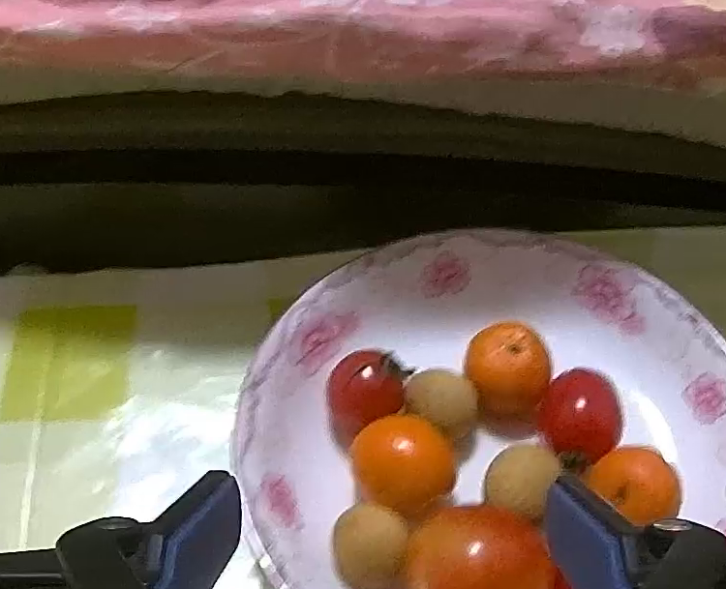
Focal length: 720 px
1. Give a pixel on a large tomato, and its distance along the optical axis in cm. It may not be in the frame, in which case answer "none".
x=478, y=574, 18.9 cm
